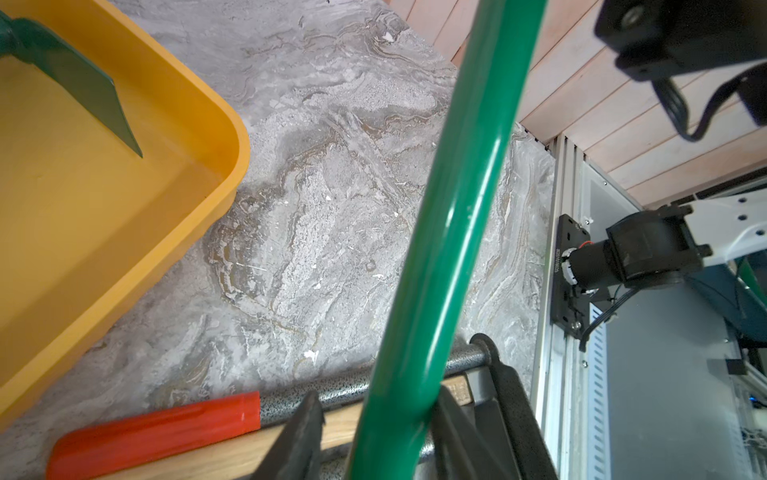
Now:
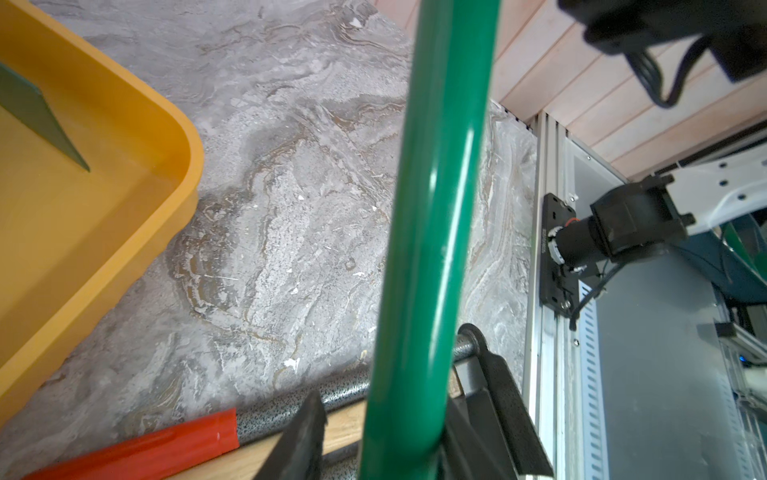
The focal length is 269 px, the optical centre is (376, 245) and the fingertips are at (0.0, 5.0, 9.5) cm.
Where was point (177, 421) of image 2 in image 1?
[203, 398]
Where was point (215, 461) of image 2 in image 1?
[238, 439]
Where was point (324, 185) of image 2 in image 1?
[350, 188]
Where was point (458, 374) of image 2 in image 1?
[469, 381]
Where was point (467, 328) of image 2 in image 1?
[479, 338]
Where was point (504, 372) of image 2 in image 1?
[515, 383]
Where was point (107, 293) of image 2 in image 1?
[153, 275]
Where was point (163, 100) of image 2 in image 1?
[218, 97]
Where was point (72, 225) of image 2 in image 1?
[122, 205]
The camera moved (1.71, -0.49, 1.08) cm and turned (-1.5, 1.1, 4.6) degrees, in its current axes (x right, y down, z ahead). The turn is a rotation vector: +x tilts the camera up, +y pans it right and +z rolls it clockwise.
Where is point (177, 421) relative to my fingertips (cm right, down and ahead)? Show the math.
In image 1: (203, 398)
Lens distortion: small
Corrected for the turn = (203, 398) rotated by (1.5, -1.1, -4.6) degrees = (211, 404)
Parallax in x = 211 - 177 = 34 px
Pixels from centre = 211 - 376 = -165 px
Depth = (focal length * move right - pixels from centre * move ahead) / parallax = (269 * 1.71 - (-165) * 1.08) / 34 = (459.99 - (-178.2)) / 34 = 638.19 / 34 = 18.8 cm
Right of the camera ≈ -13.9 cm
Down from the camera ≈ 11.5 cm
From the fingertips = (right, down, depth) - fingertips = (-13.9, 11.5, 18.8) - (0.0, 5.0, 9.5) = (-13.9, 6.5, 9.3) cm
Between the fingers? no
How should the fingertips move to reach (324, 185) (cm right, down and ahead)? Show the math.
In image 1: (350, 188)
Lens distortion: small
Corrected for the turn = (350, 188) rotated by (1.5, -1.1, -4.6) degrees = (340, 183)
Parallax in x = 340 - 324 = 16 px
Pixels from centre = 340 - 376 = -36 px
Depth = (focal length * move right - pixels from centre * move ahead) / parallax = (269 * 1.71 - (-36) * 1.08) / 16 = (459.99 - (-38.88)) / 16 = 498.87 / 16 = 31.2 cm
Right of the camera ≈ -6.1 cm
Down from the camera ≈ -6.5 cm
From the fingertips = (right, down, depth) - fingertips = (-6.1, -6.5, 31.2) - (0.0, 5.0, 9.5) = (-6.1, -11.5, 21.7) cm
Between the fingers? no
